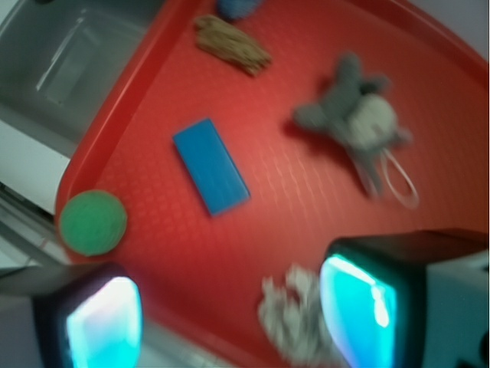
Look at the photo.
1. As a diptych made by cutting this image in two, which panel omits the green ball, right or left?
right
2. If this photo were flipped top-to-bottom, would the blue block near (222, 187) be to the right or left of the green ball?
right
